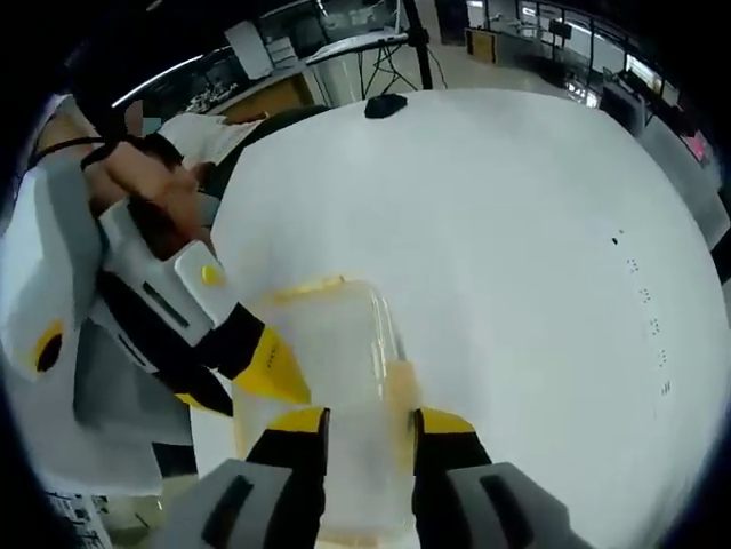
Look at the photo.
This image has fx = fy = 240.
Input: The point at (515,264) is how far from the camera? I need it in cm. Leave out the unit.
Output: 20.7
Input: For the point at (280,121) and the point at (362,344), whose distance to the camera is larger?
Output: point at (280,121)
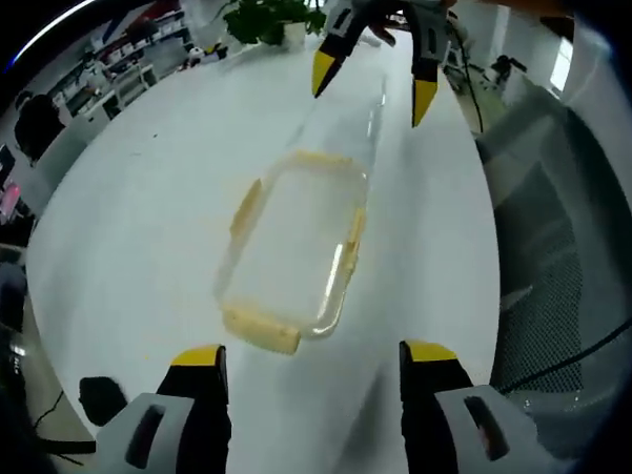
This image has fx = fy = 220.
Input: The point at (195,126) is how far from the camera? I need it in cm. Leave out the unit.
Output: 33.2
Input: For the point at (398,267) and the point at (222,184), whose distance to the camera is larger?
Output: point at (222,184)
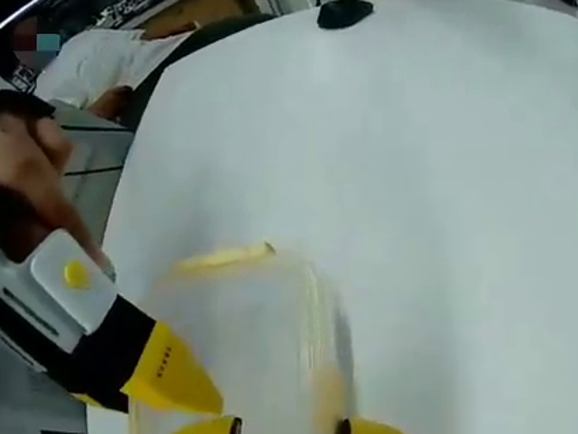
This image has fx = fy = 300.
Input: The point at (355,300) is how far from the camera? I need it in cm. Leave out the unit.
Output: 18.9
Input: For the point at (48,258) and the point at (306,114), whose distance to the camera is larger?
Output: point at (306,114)
